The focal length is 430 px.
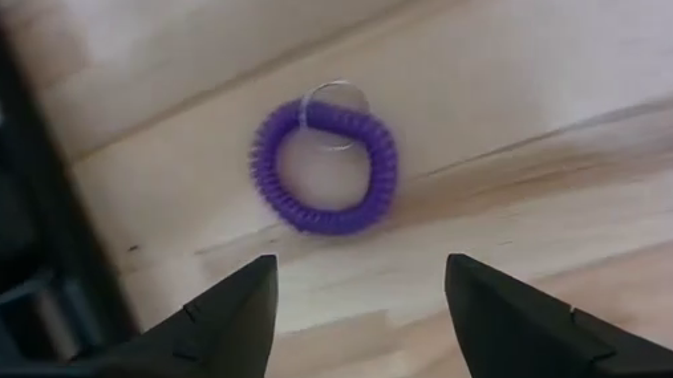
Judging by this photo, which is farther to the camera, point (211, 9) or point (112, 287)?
point (112, 287)

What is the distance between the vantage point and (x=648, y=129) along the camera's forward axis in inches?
5.17

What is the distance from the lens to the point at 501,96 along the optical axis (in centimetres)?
14.0

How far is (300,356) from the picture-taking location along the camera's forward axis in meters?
0.18

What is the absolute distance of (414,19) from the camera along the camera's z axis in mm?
141

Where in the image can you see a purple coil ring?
(324, 174)

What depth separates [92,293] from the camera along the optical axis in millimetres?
181

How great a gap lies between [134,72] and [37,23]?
0.167 feet

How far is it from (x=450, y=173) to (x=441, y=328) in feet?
0.19

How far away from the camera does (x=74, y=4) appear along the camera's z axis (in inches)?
6.73

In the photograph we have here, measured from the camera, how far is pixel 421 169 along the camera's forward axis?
0.495 feet

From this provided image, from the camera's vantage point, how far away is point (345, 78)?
0.494 feet

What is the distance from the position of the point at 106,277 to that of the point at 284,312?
3.31 inches

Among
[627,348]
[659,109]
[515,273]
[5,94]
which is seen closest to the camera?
[627,348]

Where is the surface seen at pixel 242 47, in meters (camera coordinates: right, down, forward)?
(-0.035, -0.052, 0.157)

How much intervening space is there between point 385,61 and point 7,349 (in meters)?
0.21

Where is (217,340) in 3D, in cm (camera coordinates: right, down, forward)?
(-1.8, 2.2, 6.3)

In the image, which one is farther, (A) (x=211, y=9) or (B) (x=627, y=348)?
(A) (x=211, y=9)
